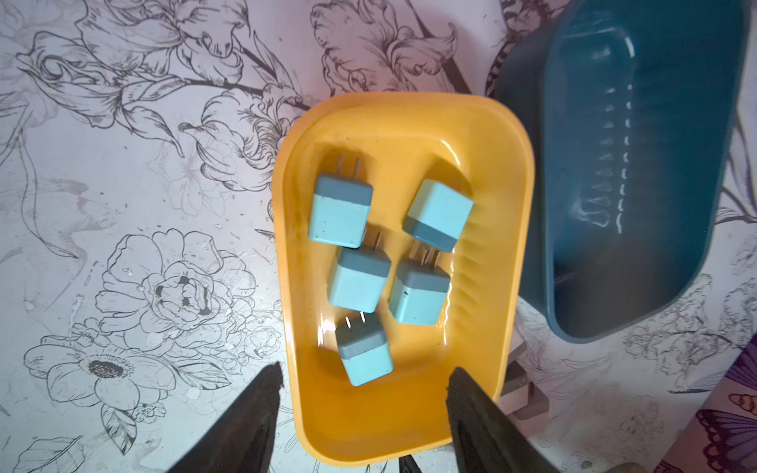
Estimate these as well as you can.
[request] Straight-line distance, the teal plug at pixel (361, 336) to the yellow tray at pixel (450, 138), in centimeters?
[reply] About 17 cm, straight-line.
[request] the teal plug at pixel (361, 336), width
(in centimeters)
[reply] I'd estimate 4 cm.
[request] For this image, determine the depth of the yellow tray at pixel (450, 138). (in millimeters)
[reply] Approximately 217 mm.
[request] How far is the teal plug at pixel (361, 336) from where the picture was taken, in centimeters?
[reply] I'd estimate 22 cm.
